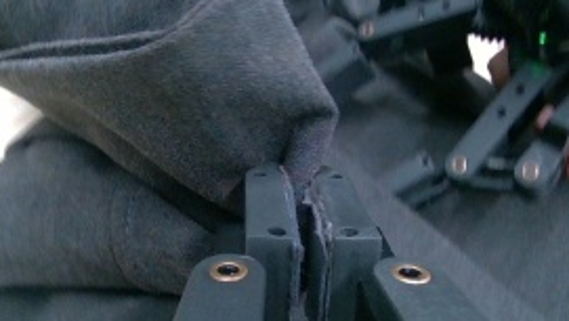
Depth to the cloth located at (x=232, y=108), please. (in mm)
106
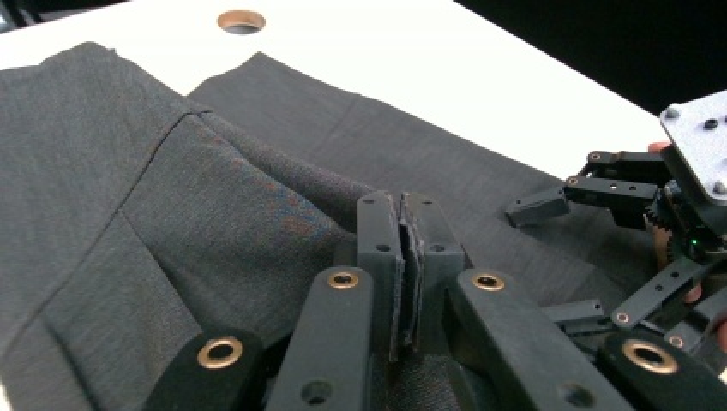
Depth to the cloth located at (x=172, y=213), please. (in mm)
217
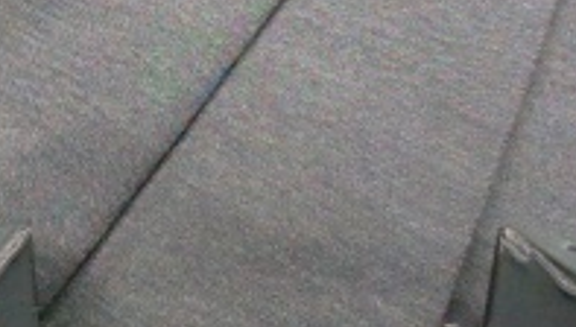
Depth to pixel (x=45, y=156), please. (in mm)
111
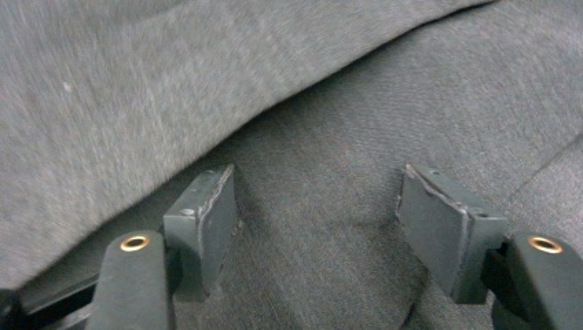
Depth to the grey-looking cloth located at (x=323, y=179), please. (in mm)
121
